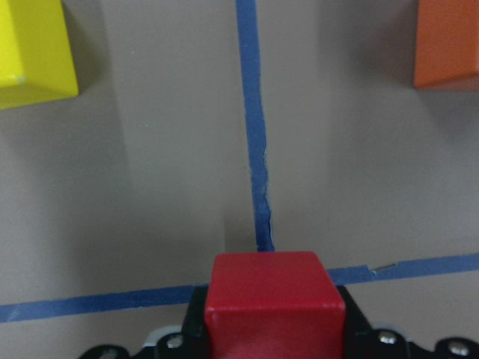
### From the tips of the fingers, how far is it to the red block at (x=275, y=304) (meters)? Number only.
0.028

